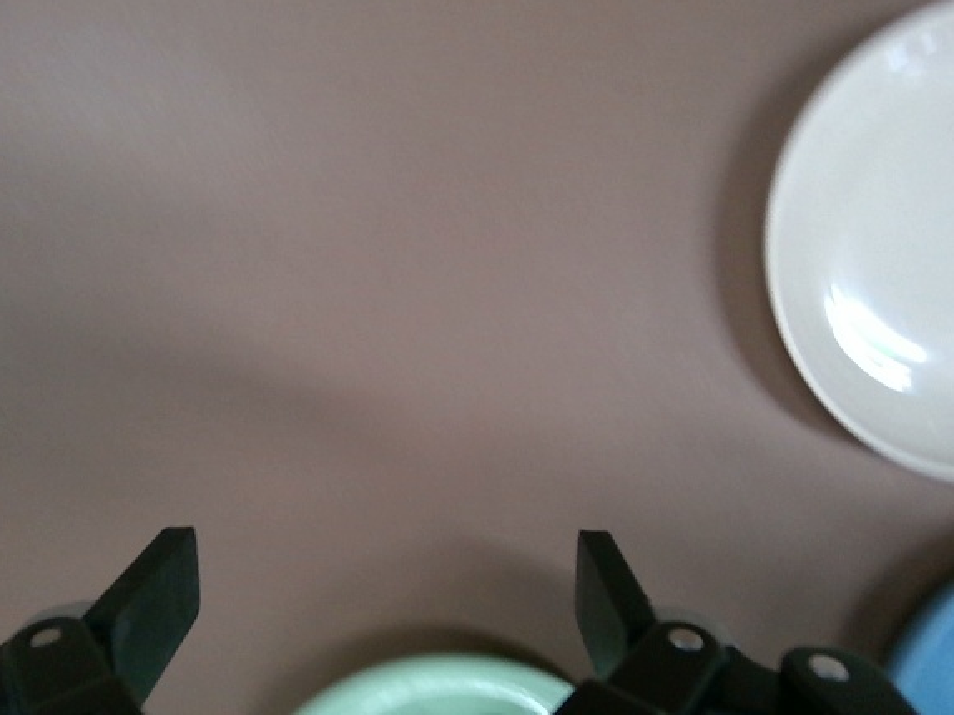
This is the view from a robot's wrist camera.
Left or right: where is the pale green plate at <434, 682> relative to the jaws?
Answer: From what I can see, right.
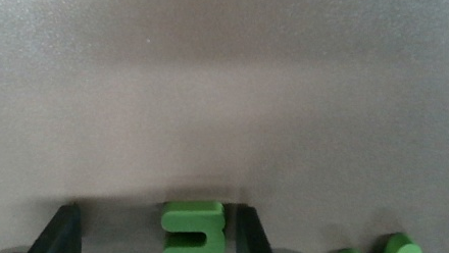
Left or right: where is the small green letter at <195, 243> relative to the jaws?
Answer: From what I can see, right.
